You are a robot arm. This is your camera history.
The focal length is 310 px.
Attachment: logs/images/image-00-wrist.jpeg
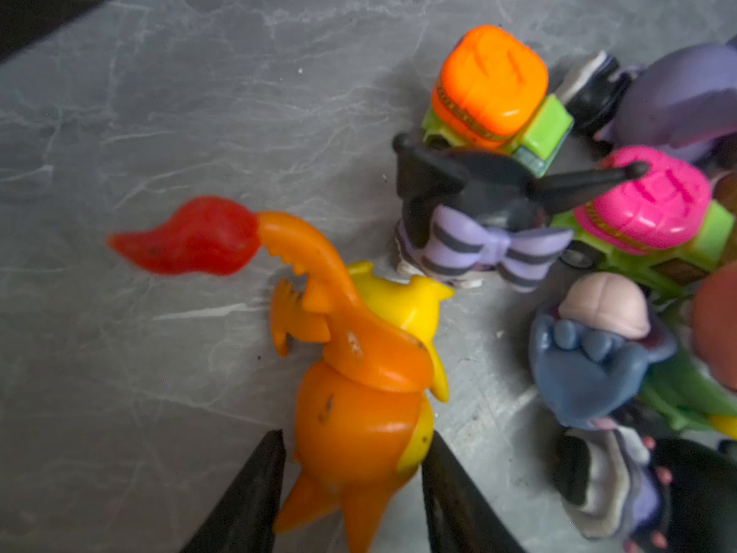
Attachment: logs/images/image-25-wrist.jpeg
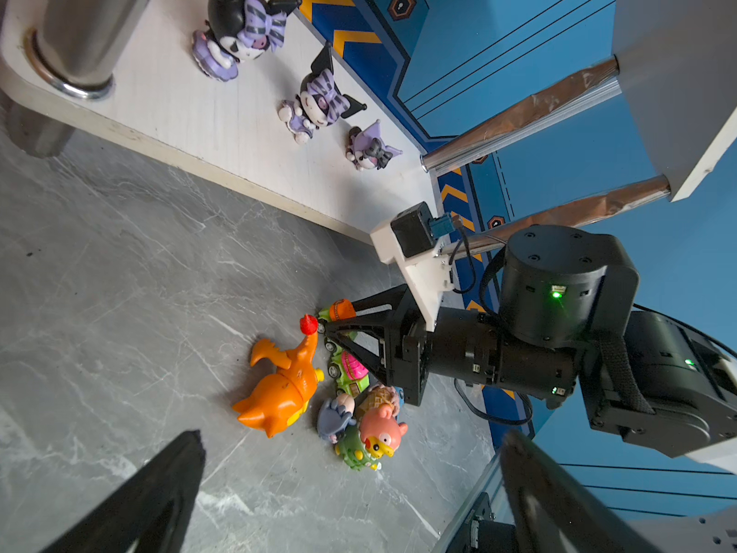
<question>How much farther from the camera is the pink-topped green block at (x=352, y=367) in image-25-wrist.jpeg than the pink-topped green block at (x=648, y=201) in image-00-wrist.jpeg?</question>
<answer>217 mm</answer>
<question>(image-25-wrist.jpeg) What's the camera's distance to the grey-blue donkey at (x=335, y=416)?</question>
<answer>about 278 mm</answer>
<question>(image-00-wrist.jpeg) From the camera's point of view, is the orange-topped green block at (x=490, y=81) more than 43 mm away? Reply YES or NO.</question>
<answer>YES</answer>
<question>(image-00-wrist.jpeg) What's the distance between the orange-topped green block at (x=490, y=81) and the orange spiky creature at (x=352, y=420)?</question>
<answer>about 93 mm</answer>
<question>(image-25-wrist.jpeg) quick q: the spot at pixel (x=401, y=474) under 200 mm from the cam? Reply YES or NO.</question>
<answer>NO</answer>
